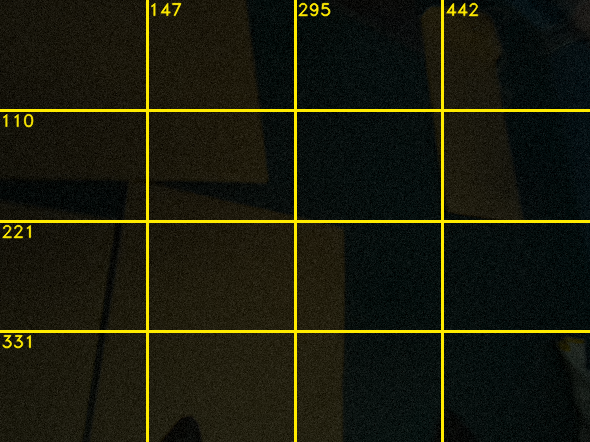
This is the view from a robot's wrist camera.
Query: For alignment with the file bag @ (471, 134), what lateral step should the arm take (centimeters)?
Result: 19.3 cm to the right.
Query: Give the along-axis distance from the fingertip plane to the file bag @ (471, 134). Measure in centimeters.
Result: 39.8 cm.
